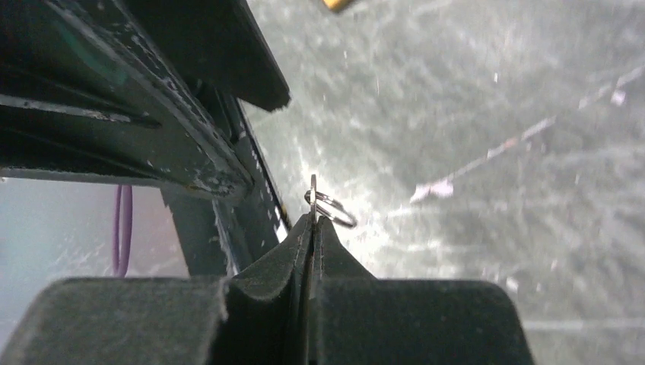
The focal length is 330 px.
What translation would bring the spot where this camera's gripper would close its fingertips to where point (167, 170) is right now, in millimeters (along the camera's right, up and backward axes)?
(-44, 22, 48)

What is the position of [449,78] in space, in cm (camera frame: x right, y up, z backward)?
(9.8, 8.2, -26.5)

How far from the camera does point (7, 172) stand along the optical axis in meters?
0.086

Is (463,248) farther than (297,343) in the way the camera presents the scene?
Yes

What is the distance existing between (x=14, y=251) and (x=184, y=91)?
1.920 feet

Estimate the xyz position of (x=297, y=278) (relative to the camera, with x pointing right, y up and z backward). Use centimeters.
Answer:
(-0.7, -2.3, -7.8)

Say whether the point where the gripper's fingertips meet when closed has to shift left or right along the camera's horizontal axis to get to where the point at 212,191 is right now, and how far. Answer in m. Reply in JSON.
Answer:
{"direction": "left", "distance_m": 0.032}

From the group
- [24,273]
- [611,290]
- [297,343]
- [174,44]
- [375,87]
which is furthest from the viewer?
[24,273]

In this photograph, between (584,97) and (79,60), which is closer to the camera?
(79,60)

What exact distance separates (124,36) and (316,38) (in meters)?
0.276

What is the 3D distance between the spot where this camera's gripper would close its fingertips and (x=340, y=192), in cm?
13.7

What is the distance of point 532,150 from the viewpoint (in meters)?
0.231

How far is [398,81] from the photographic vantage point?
28.2 centimetres

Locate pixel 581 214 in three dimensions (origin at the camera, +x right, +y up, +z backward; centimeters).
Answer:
(16.5, -2.2, -21.3)

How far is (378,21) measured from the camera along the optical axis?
0.301 m

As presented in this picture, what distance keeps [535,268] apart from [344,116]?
186 millimetres

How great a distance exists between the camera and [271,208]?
1.017 ft

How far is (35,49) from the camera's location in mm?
77

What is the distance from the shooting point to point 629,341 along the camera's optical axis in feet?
0.632

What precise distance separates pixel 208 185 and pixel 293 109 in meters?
0.227

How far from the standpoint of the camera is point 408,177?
0.263 m

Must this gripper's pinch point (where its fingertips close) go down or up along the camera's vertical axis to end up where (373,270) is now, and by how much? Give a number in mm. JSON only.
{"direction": "down", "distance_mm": 52}

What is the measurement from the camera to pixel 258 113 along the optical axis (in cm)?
33.9

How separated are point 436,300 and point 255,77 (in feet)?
0.452

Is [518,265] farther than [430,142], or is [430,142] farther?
[430,142]

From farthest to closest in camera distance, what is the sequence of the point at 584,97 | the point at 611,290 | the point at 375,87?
1. the point at 375,87
2. the point at 584,97
3. the point at 611,290

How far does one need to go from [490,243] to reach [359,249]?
9.7 centimetres
